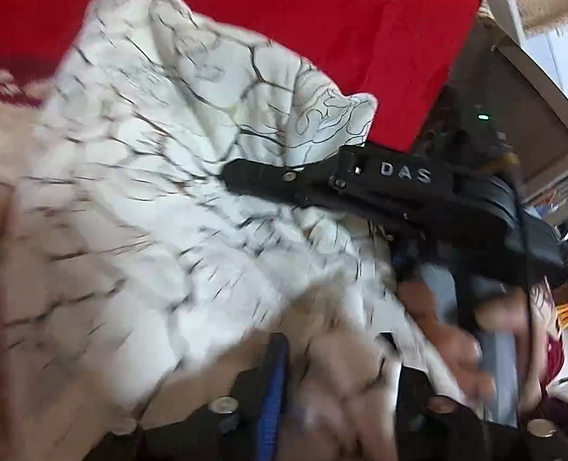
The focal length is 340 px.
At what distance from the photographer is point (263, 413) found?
0.251ft

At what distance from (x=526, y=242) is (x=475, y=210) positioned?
0.034 m

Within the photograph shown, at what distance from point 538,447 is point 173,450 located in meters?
0.086

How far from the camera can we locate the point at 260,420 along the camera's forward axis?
7.4 centimetres

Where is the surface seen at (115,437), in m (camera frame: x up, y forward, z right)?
(-0.050, 0.064, -0.045)

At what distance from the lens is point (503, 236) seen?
0.124 m

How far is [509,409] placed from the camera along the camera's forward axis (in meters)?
0.127

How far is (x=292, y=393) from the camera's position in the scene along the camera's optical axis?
9.8cm

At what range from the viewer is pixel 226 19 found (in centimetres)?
28.3

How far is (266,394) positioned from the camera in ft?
0.273

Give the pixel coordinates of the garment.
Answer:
(156, 188)

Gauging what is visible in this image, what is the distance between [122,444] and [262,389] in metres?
0.042

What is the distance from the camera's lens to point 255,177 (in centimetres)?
16.3

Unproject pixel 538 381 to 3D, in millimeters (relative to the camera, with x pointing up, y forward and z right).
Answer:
(-91, 142, 152)
